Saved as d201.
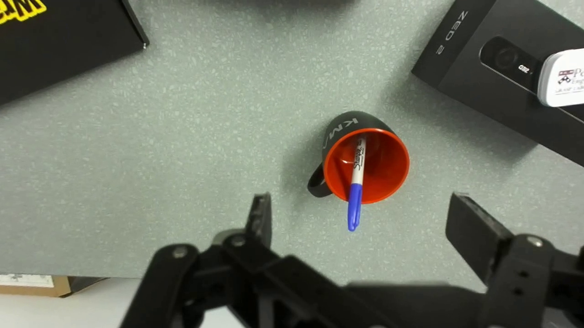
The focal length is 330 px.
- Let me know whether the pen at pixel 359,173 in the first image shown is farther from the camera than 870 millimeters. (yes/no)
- no
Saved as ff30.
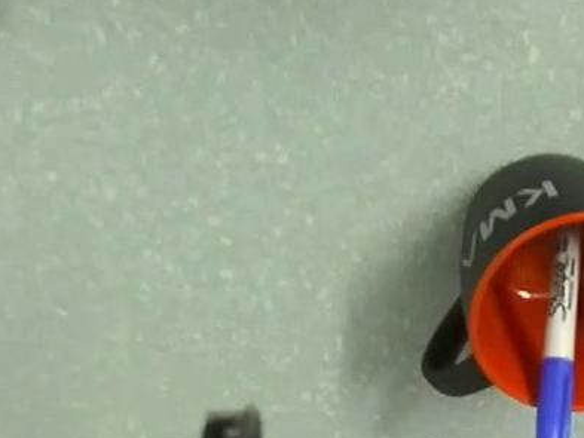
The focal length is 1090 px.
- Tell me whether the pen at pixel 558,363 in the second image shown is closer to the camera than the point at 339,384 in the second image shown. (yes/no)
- yes
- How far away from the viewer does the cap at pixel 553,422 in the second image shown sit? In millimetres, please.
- I'd say 410 millimeters.
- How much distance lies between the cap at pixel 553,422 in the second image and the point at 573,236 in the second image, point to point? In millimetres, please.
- ~90 millimeters
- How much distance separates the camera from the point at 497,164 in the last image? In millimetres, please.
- Depth: 483 millimeters.
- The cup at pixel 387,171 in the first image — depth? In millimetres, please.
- That's 386 millimeters.
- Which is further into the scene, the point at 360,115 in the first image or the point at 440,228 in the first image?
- Farther: the point at 440,228 in the first image
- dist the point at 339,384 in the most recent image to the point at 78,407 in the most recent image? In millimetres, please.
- Roughly 131 millimeters in a straight line.
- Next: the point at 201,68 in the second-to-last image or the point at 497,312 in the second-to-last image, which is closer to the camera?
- The point at 497,312 in the second-to-last image, by the look of it.
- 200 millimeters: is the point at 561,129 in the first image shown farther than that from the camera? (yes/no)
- yes
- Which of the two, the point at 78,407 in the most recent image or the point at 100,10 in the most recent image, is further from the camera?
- I think the point at 78,407 in the most recent image.
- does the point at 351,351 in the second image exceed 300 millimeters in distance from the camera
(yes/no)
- yes
